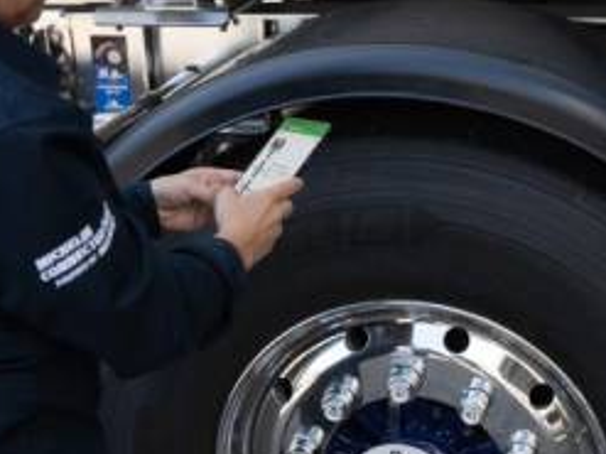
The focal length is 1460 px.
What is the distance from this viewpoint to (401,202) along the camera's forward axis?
7.16 ft

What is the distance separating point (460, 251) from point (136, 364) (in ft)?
2.28

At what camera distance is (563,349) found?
219 cm

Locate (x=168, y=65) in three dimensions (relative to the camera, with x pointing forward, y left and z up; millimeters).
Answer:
(2707, 246, 298)

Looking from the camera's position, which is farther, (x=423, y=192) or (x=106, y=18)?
(x=106, y=18)

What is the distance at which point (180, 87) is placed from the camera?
2409mm

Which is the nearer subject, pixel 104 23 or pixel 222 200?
pixel 222 200

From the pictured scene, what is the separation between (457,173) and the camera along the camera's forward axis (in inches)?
85.7

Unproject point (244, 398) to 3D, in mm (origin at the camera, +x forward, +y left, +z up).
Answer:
(2383, 93, -276)

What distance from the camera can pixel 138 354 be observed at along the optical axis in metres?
1.61

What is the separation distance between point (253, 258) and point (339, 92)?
450mm

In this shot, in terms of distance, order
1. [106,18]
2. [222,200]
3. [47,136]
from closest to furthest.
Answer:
1. [47,136]
2. [222,200]
3. [106,18]

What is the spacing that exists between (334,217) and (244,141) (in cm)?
31

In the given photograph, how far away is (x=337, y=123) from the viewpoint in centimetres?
230

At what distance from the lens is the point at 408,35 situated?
2.21 meters

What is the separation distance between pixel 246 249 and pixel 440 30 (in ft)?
2.01

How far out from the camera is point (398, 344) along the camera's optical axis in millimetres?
2301

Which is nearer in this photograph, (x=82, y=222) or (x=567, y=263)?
(x=82, y=222)

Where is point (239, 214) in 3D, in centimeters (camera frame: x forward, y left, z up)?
(182, 8, 2)

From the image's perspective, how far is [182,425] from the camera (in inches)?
94.7

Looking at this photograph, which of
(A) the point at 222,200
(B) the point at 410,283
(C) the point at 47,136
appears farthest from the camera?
(B) the point at 410,283

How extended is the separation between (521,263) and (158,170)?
60 cm

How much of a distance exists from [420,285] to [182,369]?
423mm
